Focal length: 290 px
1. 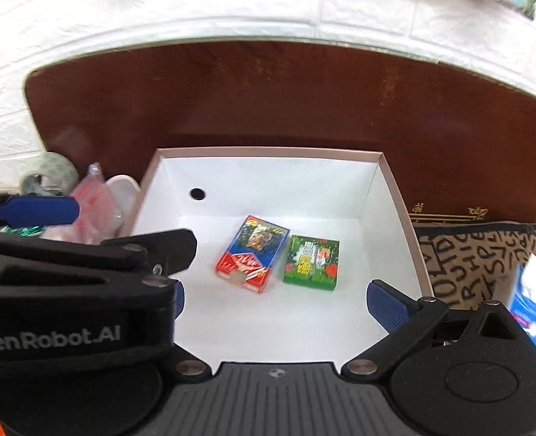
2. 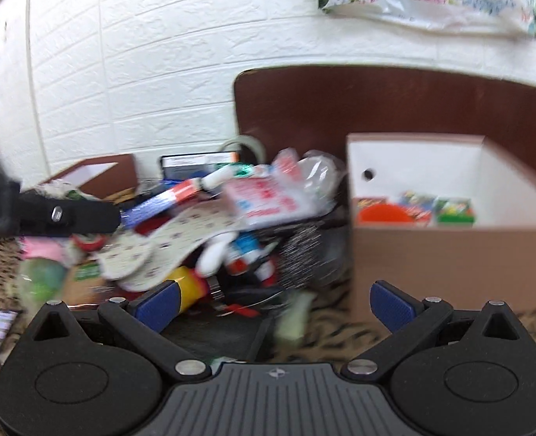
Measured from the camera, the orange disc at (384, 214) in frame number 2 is 40.1 cm away.
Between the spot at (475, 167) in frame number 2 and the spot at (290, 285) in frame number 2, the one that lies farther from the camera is the spot at (475, 167) in frame number 2.
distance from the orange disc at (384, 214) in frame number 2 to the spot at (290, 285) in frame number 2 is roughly 19.5 cm
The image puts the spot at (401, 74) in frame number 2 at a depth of 41.1 cm.
